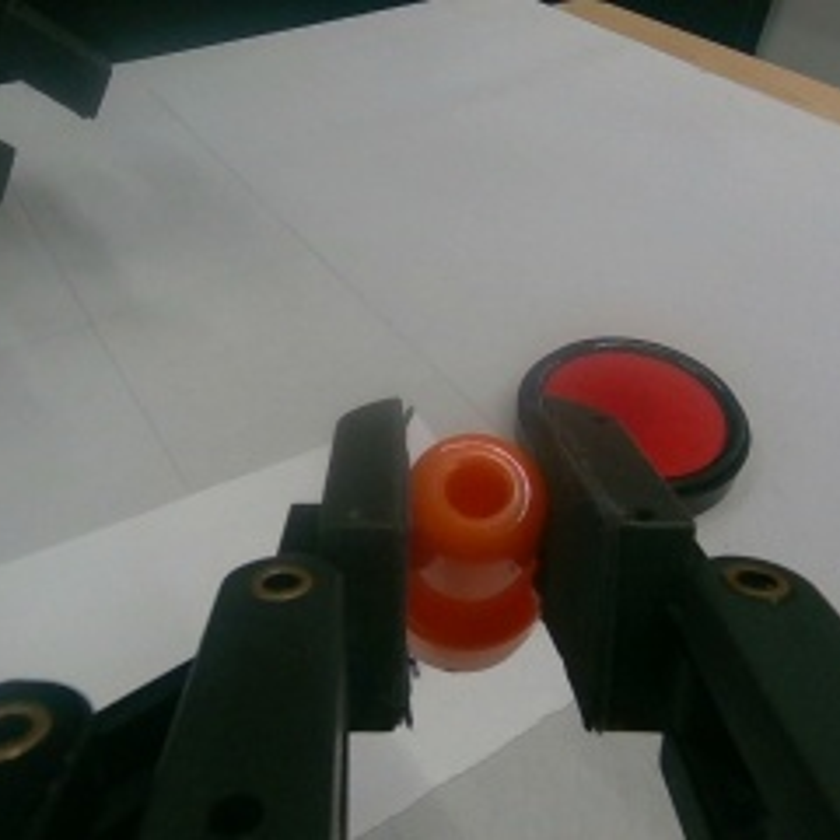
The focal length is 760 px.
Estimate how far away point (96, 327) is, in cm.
27.9
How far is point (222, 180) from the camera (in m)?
0.357
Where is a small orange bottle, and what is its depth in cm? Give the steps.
Location: (474, 477)
Endpoints: (473, 670), (479, 436)
Apparent size = sqrt((479 - 473)^2 + (670 - 436)^2) = 234 px
Actual size: about 3.0 cm
Distance = focal length * actual size / apparent size = 760 * 3.0 / 234 = 9.7 cm
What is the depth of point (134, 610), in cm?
19.5
